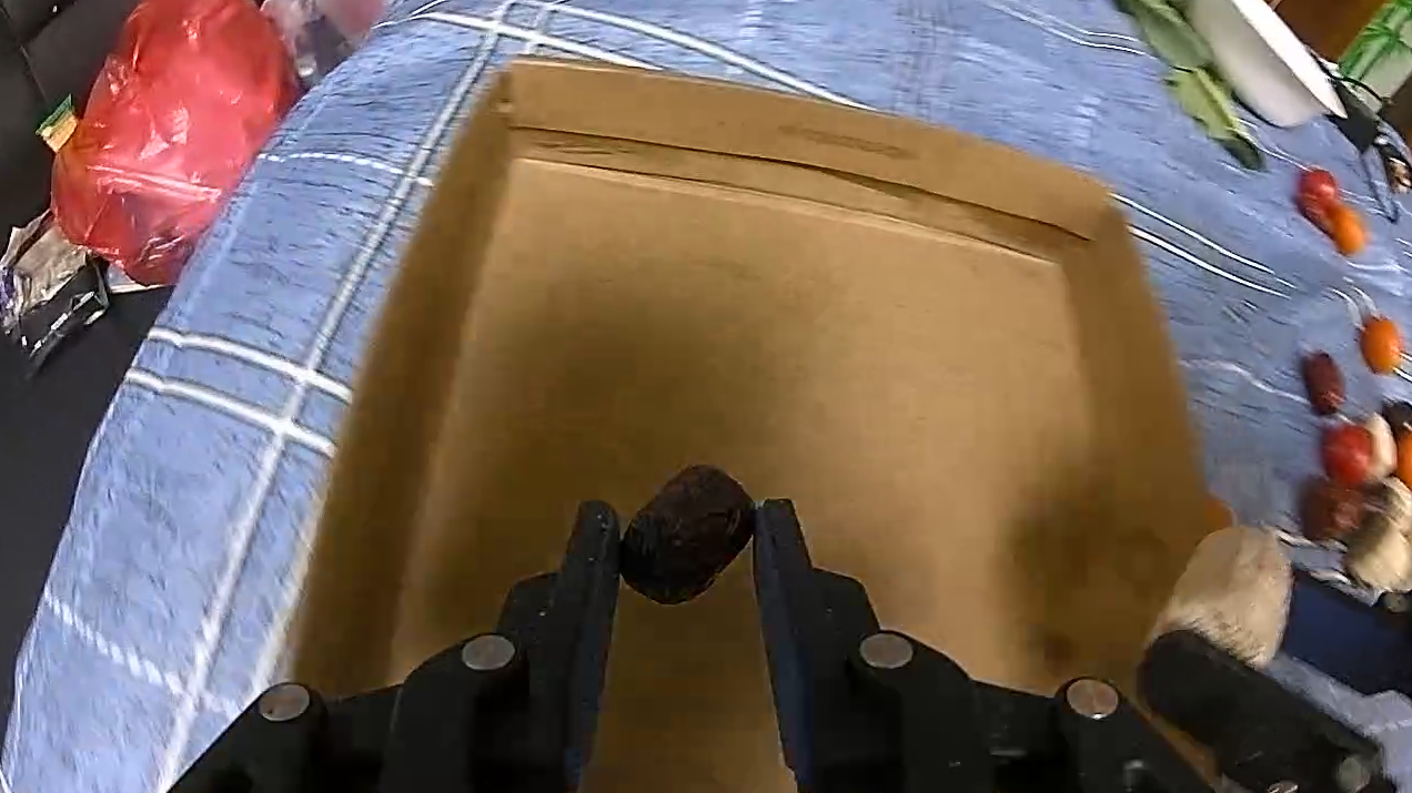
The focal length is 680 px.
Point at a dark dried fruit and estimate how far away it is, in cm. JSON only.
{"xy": [689, 534], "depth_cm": 11.6}
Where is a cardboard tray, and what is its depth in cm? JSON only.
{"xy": [1122, 316], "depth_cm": 18.9}
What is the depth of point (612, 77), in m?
0.18
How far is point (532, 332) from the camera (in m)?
0.18
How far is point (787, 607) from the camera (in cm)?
9.0
